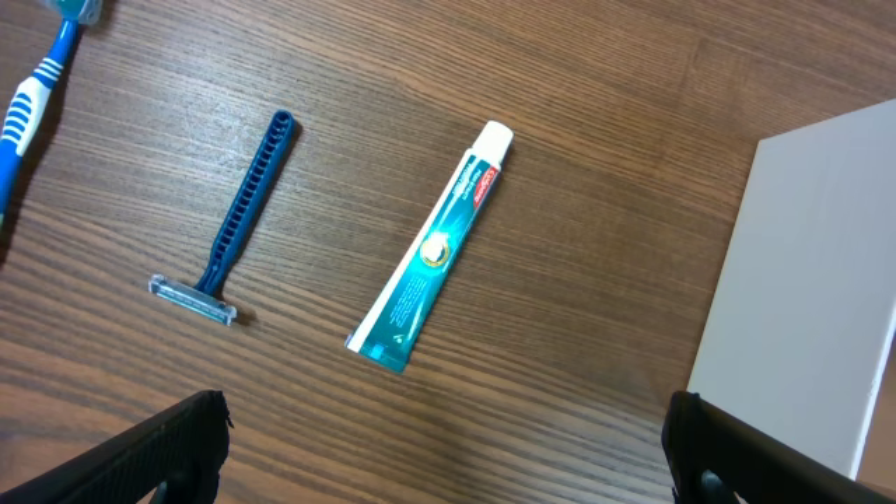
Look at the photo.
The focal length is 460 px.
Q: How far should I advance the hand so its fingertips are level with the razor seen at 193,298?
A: 12 cm.
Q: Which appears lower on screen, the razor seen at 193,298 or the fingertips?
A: The fingertips.
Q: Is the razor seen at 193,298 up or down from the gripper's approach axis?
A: Down.
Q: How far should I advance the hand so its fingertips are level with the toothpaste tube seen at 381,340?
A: 13 cm.
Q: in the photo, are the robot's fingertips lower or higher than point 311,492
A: Higher.
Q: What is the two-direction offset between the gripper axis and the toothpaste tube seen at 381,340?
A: Left by 4 cm, then down by 8 cm.
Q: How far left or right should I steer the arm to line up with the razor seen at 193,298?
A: Left by 13 cm.
